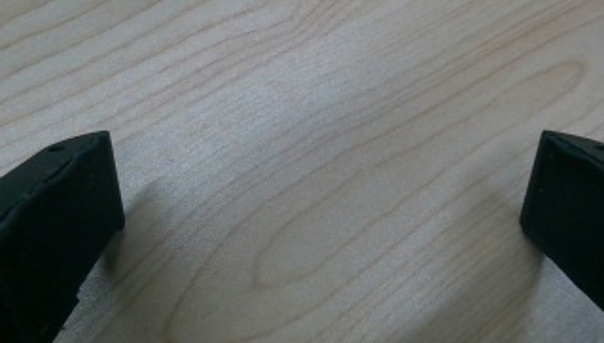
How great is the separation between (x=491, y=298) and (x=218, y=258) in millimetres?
60

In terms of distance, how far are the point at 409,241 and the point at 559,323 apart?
35mm

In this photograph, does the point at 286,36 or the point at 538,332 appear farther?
the point at 286,36

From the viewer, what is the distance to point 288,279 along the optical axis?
91 mm

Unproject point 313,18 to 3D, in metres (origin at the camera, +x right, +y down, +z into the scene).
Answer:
(0.003, -0.044, 0.116)

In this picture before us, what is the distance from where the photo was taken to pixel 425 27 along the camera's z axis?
116 mm

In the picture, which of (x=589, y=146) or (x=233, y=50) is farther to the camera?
(x=233, y=50)

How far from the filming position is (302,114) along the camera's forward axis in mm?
105

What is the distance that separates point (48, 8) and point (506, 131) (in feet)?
0.43

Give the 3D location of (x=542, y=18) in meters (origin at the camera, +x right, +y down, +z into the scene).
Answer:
(0.070, -0.045, 0.119)

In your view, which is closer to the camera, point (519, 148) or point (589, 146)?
point (589, 146)

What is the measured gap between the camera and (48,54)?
109mm

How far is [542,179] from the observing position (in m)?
0.08

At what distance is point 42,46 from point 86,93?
21mm

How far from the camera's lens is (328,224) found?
9.6cm

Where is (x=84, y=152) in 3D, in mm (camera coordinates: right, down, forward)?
(-39, -3, 72)

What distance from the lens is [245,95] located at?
0.350 ft

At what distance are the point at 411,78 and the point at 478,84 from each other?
18 mm

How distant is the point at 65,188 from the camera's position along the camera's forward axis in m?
0.07

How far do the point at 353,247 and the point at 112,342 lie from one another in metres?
0.06

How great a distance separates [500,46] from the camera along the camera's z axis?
0.12 metres
